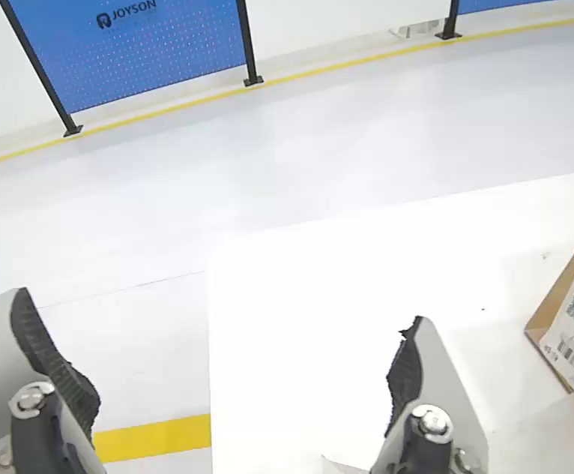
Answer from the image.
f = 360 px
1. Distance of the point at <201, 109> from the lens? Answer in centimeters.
256.2 cm
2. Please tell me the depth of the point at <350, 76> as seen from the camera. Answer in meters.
2.642 m
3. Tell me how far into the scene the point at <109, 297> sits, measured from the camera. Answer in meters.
1.310 m
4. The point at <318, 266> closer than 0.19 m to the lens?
Nope
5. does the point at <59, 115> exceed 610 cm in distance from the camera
Nope
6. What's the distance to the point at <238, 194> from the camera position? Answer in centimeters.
174.4 cm
